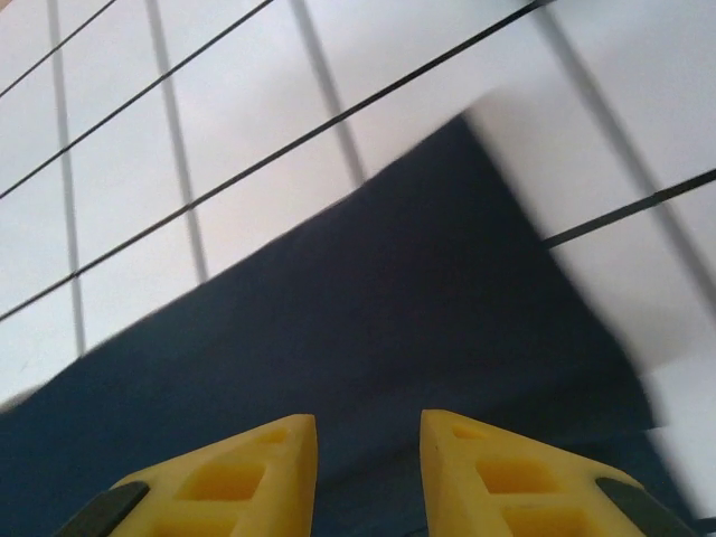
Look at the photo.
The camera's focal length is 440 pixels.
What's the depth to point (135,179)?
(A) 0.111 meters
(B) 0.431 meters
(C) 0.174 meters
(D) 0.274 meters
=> (D)
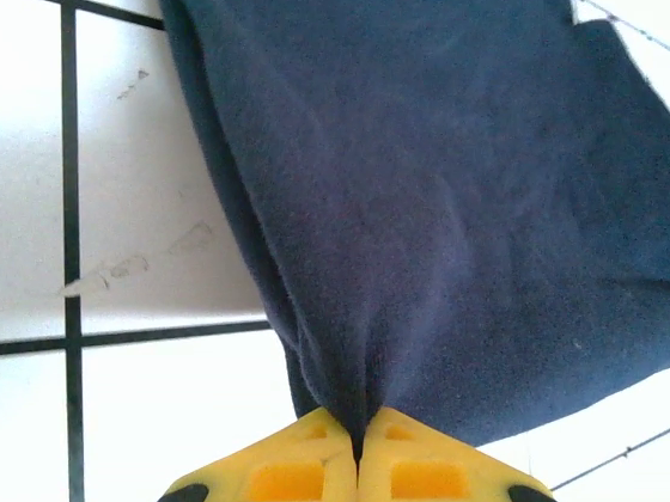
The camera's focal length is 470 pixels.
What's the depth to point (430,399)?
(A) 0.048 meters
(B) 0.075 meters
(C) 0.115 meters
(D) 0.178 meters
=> (D)
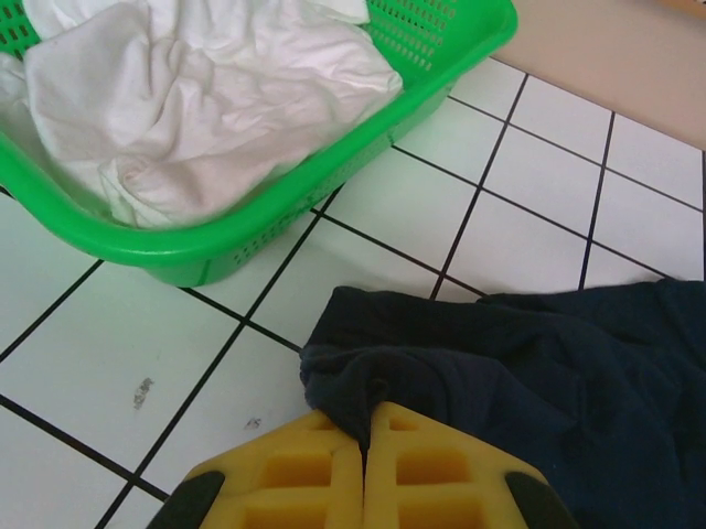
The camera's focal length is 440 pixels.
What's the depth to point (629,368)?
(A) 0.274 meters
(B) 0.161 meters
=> (A)
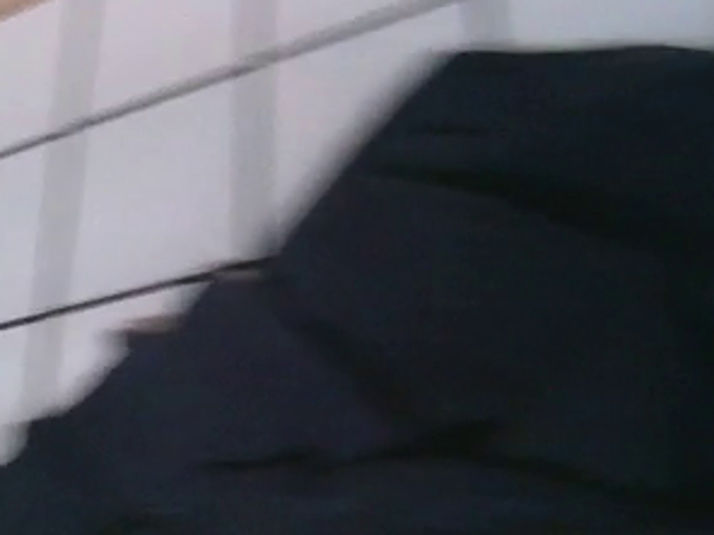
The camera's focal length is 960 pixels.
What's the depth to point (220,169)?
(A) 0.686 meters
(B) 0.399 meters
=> (B)
